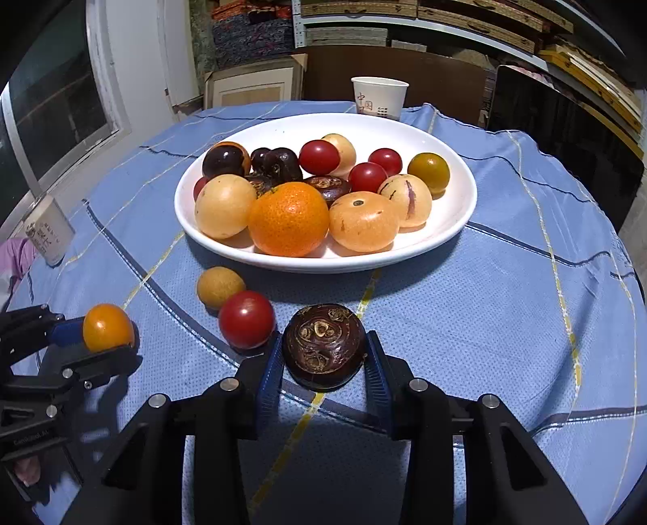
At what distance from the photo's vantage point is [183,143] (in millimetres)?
338

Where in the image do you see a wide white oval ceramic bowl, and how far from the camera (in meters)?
[453, 226], 0.128 meters

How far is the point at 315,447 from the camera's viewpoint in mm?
96

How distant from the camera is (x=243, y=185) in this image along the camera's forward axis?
0.136 meters

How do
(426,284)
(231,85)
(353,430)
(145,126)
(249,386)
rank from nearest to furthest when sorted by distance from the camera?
(249,386), (353,430), (426,284), (145,126), (231,85)

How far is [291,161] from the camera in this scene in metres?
0.170

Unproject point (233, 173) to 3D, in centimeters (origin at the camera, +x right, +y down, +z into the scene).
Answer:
(-6.1, -6.8, 15.0)

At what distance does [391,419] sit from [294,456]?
0.190 ft

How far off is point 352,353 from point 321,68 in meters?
1.260

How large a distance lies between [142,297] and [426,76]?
1195 millimetres

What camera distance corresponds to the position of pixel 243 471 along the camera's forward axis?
0.283 ft

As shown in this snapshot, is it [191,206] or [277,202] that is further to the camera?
[191,206]

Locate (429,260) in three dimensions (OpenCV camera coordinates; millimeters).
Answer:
(72, -10, 160)

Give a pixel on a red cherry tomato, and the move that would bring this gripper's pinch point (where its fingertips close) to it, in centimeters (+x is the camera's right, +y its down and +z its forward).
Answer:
(246, 319), offset (-3.7, -1.6, -2.0)

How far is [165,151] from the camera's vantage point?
0.321 m

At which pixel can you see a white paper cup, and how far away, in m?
(380, 97), 0.235 m

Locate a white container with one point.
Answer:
(46, 236)

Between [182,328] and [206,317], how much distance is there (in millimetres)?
18

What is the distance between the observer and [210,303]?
125 mm

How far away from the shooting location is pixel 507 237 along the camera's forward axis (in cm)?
17.2

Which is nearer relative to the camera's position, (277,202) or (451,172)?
(277,202)

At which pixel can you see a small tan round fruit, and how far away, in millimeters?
(220, 287), 124 millimeters
